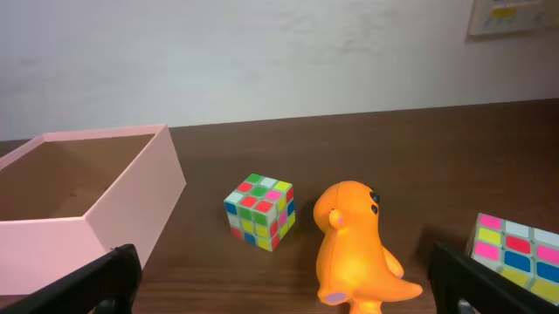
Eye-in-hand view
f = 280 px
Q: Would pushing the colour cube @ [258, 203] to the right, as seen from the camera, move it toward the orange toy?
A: yes
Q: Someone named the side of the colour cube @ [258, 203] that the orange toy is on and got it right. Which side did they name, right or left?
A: right
